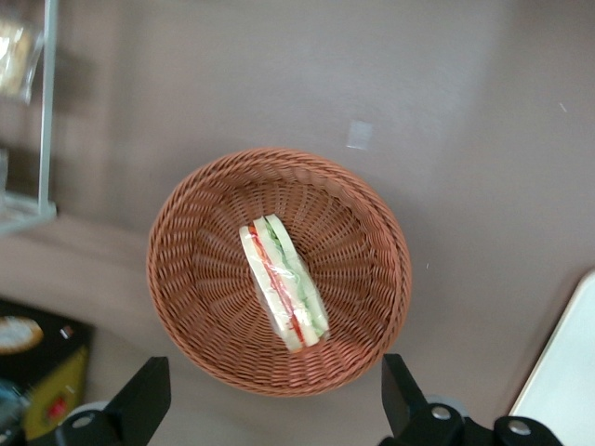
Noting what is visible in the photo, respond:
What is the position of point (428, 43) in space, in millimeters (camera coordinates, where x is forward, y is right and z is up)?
(381, 136, 197)

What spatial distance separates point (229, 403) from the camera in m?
0.513

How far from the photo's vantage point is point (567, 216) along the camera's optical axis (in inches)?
16.20

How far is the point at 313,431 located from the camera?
512 millimetres

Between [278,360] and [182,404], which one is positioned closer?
[278,360]

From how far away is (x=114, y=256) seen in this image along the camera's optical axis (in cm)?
47.2

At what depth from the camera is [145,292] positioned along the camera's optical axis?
1.578 ft

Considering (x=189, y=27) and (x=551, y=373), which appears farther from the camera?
(x=551, y=373)

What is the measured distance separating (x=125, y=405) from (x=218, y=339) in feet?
1.184

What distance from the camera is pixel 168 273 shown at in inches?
16.75

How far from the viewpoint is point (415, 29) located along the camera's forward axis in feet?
1.243

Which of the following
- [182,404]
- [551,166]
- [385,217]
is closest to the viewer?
[385,217]

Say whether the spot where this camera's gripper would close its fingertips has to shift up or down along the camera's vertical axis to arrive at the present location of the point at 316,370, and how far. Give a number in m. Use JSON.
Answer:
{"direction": "down", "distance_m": 0.122}

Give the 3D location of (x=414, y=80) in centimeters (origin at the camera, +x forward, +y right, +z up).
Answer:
(39.1, 12.4, 16.1)

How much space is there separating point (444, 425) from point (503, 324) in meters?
0.419

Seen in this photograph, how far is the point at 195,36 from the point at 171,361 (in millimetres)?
419

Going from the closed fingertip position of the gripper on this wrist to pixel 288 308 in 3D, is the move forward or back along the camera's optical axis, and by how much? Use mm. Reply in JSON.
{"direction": "forward", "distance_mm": 184}

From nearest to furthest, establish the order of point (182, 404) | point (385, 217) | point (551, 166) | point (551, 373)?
point (385, 217), point (551, 166), point (551, 373), point (182, 404)

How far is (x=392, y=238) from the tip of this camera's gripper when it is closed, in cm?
24.0

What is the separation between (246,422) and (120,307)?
0.243 meters

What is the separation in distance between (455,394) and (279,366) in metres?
0.239

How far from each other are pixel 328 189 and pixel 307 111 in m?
0.091

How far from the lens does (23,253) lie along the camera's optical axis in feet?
1.585

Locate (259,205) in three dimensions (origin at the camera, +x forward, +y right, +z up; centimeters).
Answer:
(42.2, -4.7, 2.6)

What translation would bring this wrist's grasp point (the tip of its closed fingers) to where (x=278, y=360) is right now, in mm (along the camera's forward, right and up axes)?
(297, -16, -116)

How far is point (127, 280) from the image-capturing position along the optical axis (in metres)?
0.479

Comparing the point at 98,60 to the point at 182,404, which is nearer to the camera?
the point at 98,60
